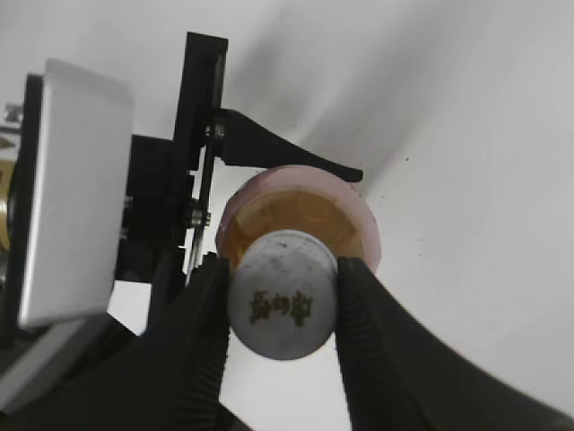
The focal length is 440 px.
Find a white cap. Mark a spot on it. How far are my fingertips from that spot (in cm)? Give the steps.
Where the fingertips would meet: pixel (284, 291), depth ≈ 12.1 cm
White cap: pixel (282, 303), depth ≈ 9.4 cm
Forward = object depth − fingertip depth = 9.4 − 12.1 = -2.7 cm
Right of the fingertips ≈ 0.0 cm
Down from the fingertips ≈ -0.3 cm
Straight-line distance = √(forward² + right² + down²) = √((-2.7)² + 0.0² + (-0.3)²) = 2.7 cm
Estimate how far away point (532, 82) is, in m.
0.286
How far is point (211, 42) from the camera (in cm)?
15.5
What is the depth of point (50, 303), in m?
0.094
